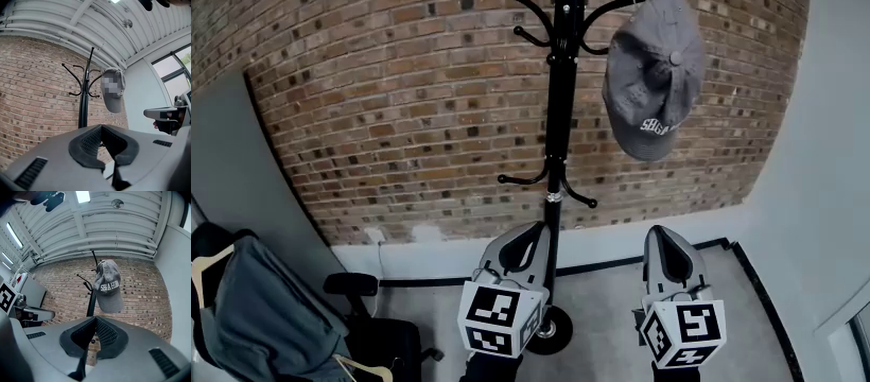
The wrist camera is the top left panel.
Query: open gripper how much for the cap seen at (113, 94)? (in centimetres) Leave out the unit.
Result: 11.2
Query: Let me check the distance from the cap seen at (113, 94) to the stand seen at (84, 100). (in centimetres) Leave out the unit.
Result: 18.6
